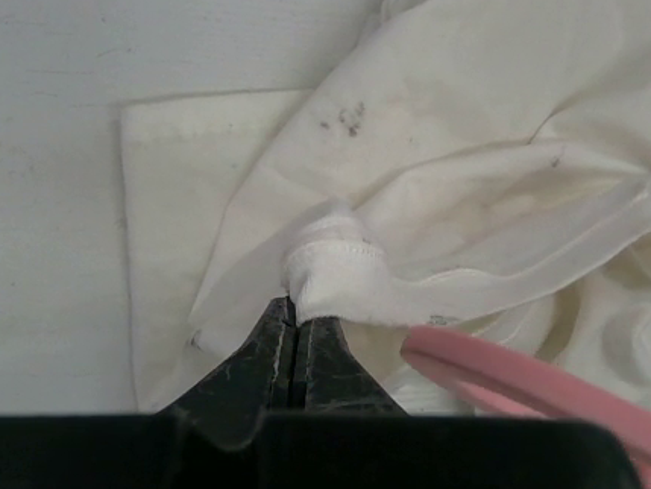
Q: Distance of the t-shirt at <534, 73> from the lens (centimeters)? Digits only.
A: 29.6
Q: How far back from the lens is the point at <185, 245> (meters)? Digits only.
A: 0.298
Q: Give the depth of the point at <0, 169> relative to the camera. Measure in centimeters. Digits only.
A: 27.9
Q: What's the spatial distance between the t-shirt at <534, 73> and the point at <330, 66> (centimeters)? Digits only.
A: 10.5
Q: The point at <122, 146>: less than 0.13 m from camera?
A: No
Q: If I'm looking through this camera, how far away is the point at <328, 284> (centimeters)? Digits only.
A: 13.9
